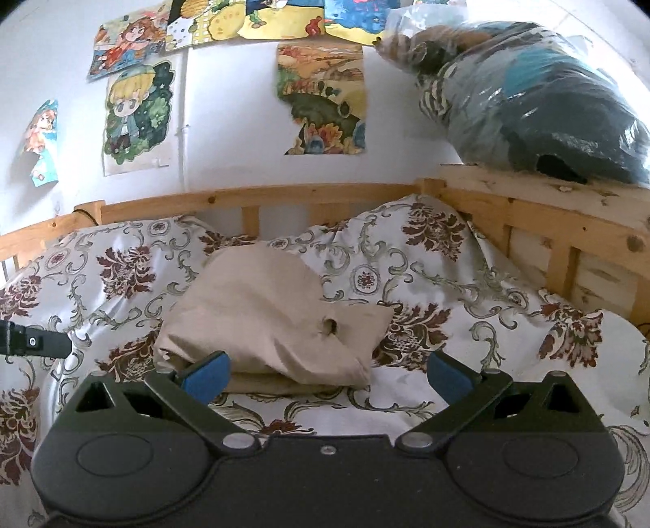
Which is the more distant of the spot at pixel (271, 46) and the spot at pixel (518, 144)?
The spot at pixel (271, 46)

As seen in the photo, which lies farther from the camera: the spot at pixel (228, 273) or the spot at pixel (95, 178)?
The spot at pixel (95, 178)

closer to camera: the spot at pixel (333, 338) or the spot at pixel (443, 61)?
The spot at pixel (333, 338)

